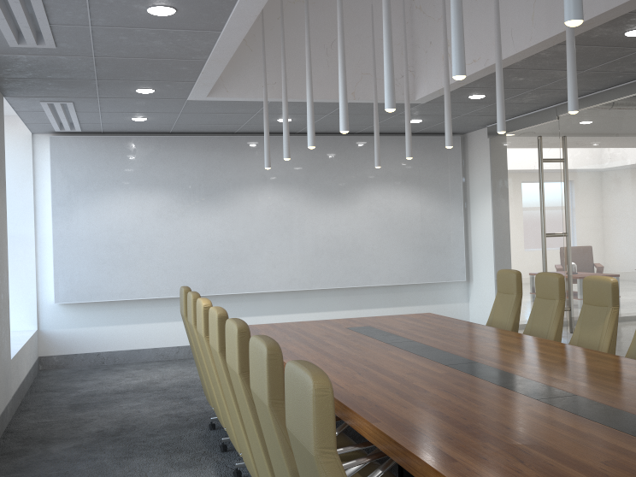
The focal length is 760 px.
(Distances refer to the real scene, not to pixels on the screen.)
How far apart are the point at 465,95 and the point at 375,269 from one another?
4.03 meters

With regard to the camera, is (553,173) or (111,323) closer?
(553,173)

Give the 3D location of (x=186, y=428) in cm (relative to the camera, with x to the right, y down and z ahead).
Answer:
(-129, 186, 751)

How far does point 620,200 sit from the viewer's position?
9015 mm

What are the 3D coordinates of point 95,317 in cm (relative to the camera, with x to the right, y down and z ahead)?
(-336, 119, 1152)

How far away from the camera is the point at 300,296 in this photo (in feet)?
40.5

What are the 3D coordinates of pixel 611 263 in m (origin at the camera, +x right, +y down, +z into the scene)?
(3.60, 0.31, 9.23)

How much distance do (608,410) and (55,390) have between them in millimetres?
7624

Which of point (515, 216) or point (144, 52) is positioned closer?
point (144, 52)

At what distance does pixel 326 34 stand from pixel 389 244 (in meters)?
4.38

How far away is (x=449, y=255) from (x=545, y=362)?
7.46 meters

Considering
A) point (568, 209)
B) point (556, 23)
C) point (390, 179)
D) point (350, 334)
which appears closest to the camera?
point (556, 23)

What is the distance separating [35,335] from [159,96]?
14.5ft

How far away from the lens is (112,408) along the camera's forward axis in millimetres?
8560

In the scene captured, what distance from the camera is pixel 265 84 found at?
28.3ft

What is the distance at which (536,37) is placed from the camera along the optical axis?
6.69 meters

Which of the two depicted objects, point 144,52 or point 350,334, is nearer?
point 144,52

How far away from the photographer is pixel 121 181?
1142 centimetres

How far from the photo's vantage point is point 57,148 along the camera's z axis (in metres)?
11.2

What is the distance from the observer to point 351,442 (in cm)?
515

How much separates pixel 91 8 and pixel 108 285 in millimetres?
6645

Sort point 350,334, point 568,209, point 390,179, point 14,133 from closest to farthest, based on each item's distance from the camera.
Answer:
point 350,334
point 568,209
point 14,133
point 390,179

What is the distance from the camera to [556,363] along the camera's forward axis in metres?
5.31
